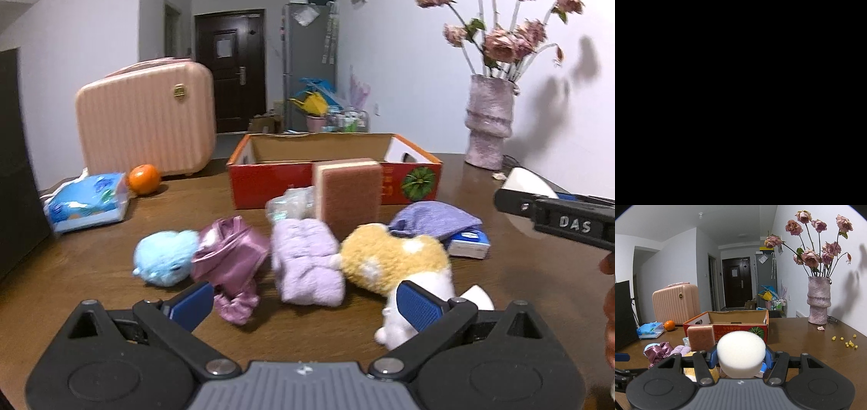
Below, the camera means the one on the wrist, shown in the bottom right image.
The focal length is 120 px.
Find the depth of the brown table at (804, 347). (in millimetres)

341

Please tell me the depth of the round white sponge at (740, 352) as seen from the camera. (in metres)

0.114

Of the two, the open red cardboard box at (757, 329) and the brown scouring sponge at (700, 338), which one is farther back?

open red cardboard box

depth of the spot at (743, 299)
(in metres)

4.929

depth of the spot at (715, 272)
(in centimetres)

395.9

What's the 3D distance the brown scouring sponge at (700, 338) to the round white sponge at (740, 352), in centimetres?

21.0

